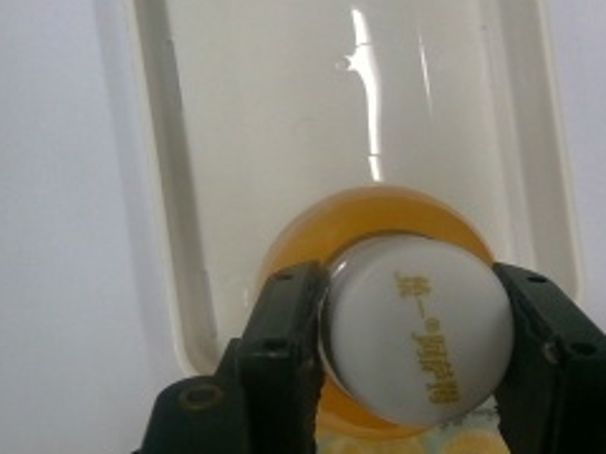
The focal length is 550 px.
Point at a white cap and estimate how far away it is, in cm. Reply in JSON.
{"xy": [415, 316], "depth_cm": 9.1}
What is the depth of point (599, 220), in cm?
33.4
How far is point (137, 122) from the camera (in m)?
0.271
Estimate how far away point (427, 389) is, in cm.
9.1
